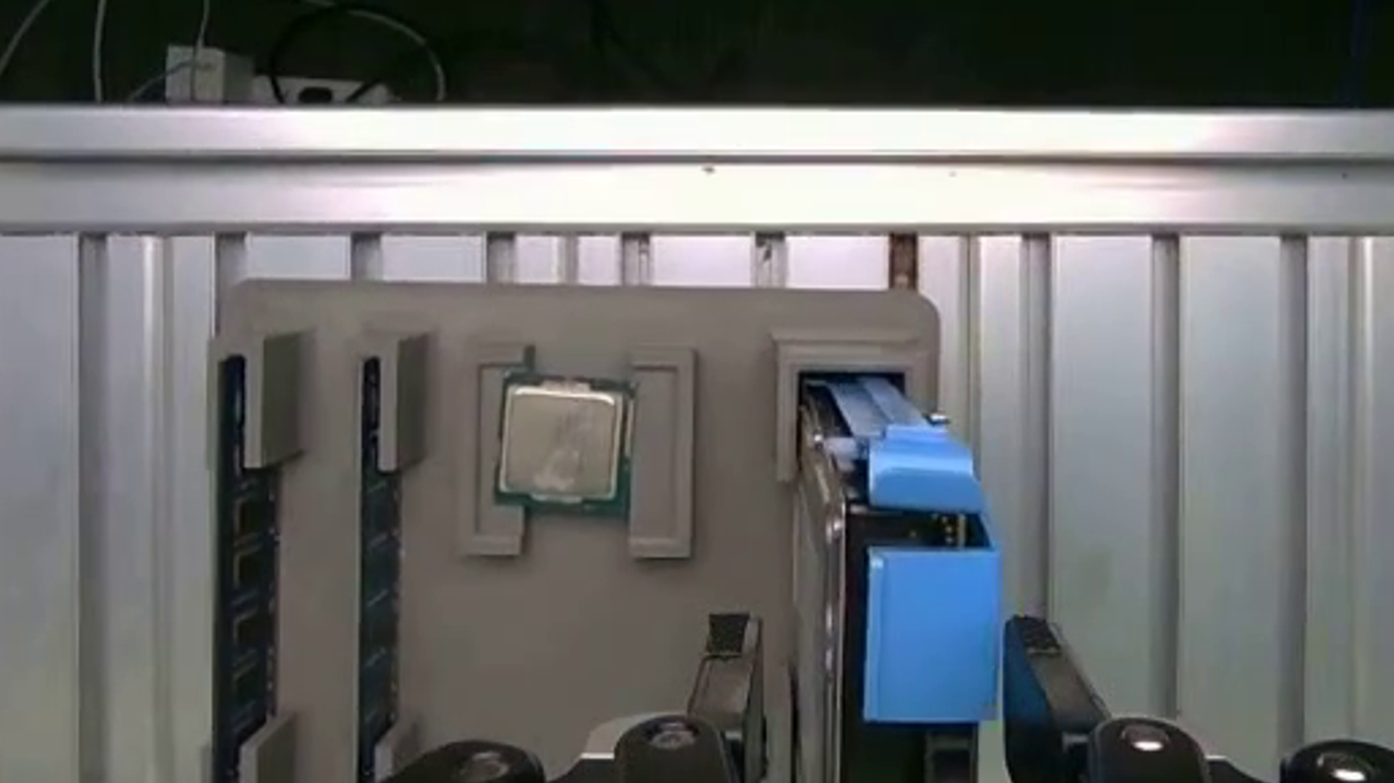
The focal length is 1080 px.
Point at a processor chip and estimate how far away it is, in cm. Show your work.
Pixel: (566, 428)
Opposite edges: (559, 505), (570, 378)
Span in the image = √((570 − 559)² + (505 − 378)²) = 127 px
Real span ≈ 3.6 cm
Depth = focal length × real span / span in the image = 1080 × 3.6 / 127 = 30.6 cm
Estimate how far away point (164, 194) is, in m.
0.32
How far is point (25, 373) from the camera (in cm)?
31.2
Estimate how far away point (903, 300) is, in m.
0.32
